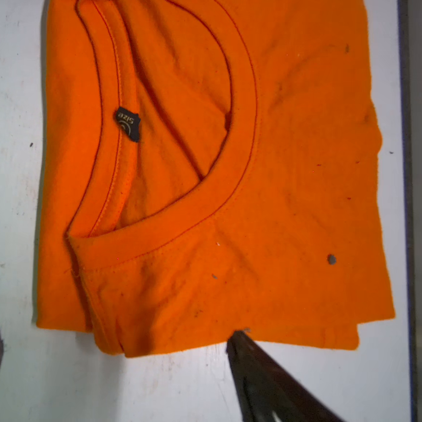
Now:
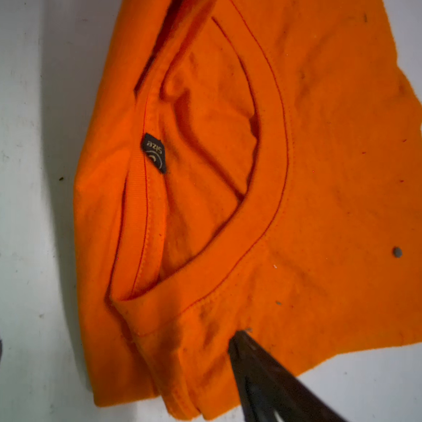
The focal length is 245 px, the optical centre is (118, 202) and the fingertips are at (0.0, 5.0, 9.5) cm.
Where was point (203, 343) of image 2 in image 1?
[140, 293]
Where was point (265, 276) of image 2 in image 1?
[207, 249]
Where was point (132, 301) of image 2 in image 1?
[84, 239]
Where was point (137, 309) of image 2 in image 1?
[87, 246]
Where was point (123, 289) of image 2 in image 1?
[81, 230]
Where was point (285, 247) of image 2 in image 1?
[230, 230]
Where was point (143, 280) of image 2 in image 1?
[100, 228]
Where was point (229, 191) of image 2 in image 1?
[192, 170]
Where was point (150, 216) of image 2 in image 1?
[116, 175]
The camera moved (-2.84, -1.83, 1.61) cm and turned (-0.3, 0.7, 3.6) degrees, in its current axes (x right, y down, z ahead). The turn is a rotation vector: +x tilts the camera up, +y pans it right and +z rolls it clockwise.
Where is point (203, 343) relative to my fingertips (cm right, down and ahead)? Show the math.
In image 1: (140, 293)
Lens distortion: small
Corrected for the turn = (140, 293) rotated by (0.3, -0.7, -3.6) degrees = (143, 290)
Disparity in x = 143 - 203 = -60 px
Pixels from centre = 143 - 118 = 25 px
Depth = (focal length * move right - pixels from centre * move ahead) / disparity = (245 * (-2.84) - 25 * 1.61) / (-60) = (-695.8 - 40.25) / (-60) = -736.05 / (-60) = 12.3 cm
Right of the camera ~ 4.3 cm
Down from the camera ~ 6.7 cm
From the fingertips = (right, down, depth) - fingertips = (4.3, 6.7, 12.3) - (0.0, 5.0, 9.5) = (4.3, 1.7, 2.8) cm
If I closed now, would that point be between the fingertips? no
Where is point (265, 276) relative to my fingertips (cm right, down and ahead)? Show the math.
In image 1: (207, 249)
Lens distortion: small
Corrected for the turn = (207, 249) rotated by (0.3, -0.7, -3.6) degrees = (206, 242)
Disparity in x = 206 - 265 = -59 px
Pixels from centre = 206 - 118 = 88 px
Depth = (focal length * move right - pixels from centre * move ahead) / disparity = (245 * (-2.84) - 88 * 1.61) / (-59) = (-695.8 - 141.68) / (-59) = -837.48 / (-59) = 14.2 cm
Right of the camera ~ 8.5 cm
Down from the camera ~ 4.0 cm
From the fingertips = (right, down, depth) - fingertips = (8.5, 4.0, 14.2) - (0.0, 5.0, 9.5) = (8.5, -1.0, 4.7) cm
If I closed now, would that point be between the fingertips? no
